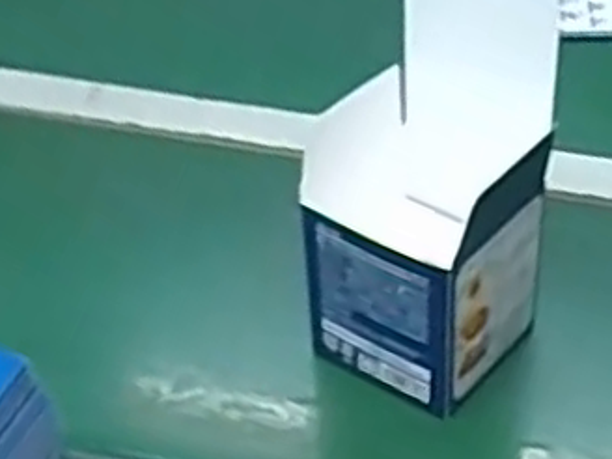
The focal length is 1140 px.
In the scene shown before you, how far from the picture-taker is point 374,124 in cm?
53.6

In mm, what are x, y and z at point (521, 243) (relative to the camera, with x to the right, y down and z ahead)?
(99, 6, 516)

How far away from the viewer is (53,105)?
2.376ft

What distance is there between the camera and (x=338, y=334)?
54.4 centimetres

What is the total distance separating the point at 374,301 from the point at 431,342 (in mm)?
33

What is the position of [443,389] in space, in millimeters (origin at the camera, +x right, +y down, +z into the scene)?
(63, 73, 519)

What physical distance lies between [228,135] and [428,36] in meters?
0.23

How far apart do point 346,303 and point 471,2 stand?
0.478 ft

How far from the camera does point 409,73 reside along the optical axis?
1.748ft

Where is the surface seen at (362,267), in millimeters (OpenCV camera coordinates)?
(25, 17, 508)

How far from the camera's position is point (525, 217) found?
51.0cm

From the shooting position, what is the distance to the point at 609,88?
724 mm

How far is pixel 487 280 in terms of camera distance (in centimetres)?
50.3

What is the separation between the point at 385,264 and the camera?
495mm

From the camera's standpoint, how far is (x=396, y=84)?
21.13 inches

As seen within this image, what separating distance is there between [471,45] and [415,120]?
0.191 ft
